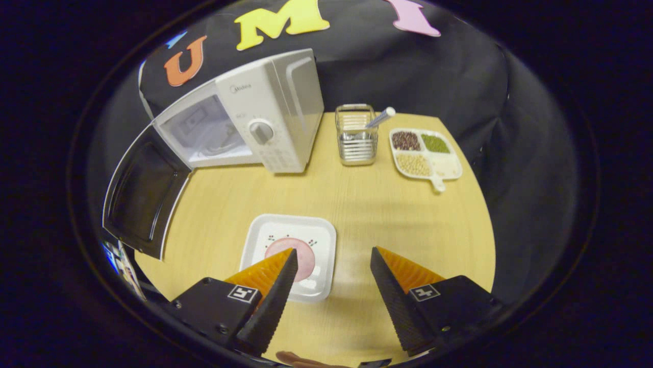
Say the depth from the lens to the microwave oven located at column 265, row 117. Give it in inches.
7.7 inches
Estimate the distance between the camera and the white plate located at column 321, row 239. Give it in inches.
9.2 inches
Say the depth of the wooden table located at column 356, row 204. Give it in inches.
10.4 inches
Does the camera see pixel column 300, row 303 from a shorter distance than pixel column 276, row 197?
Yep
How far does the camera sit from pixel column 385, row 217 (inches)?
9.5 inches
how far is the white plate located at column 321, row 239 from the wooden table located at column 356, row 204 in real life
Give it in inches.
3.4 inches
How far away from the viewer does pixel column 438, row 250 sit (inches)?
7.5 inches
